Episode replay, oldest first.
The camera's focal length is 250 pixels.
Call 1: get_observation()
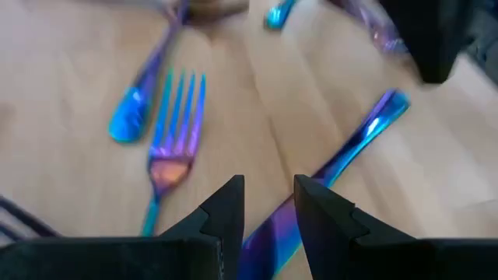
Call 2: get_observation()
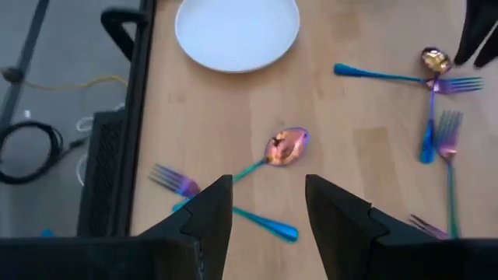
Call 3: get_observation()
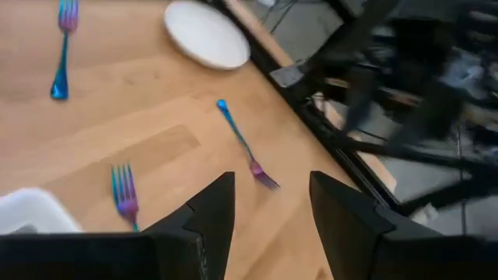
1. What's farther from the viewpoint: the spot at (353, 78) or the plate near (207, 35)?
the plate near (207, 35)
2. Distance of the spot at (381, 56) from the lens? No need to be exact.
250 millimetres
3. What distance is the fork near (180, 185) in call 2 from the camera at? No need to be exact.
332 millimetres
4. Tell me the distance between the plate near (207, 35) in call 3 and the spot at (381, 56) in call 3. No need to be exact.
432 millimetres
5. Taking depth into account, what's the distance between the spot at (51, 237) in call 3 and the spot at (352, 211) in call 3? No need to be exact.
68 millimetres
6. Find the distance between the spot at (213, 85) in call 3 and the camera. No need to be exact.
509 millimetres
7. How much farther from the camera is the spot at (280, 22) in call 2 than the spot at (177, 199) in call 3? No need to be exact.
61 millimetres
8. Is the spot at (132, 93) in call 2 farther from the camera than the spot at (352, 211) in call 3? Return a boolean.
true
